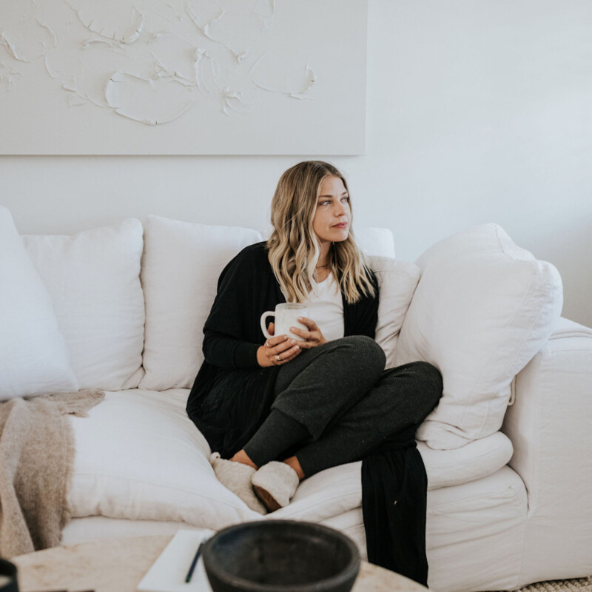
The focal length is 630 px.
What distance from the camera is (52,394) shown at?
1.74 m

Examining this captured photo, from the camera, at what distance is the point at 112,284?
196cm

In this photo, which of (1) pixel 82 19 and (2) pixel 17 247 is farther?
(1) pixel 82 19

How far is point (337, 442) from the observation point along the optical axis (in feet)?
4.91

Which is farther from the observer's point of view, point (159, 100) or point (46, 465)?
point (159, 100)

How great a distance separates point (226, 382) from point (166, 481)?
492 mm

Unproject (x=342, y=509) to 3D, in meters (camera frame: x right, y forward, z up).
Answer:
(0.10, 1.36, -0.46)

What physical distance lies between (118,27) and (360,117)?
90 centimetres

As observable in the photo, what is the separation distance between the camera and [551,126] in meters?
2.47

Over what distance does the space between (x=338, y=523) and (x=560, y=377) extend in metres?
0.61

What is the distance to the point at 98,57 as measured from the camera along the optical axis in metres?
2.15

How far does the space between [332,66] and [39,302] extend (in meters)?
1.31

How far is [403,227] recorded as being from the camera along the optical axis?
245cm

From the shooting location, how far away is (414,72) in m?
2.38

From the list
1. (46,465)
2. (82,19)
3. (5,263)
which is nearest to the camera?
(46,465)

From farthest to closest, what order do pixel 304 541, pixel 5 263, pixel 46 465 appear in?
pixel 5 263, pixel 46 465, pixel 304 541

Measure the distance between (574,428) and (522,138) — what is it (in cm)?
138

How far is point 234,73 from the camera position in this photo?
7.29ft

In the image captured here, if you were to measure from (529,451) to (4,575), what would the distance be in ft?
4.15

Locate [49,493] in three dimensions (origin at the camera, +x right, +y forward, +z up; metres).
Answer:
(-0.48, 1.24, -0.39)

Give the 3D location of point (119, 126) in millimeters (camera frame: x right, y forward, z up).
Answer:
(-619, 2199, 596)

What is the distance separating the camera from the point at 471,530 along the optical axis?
1.45m
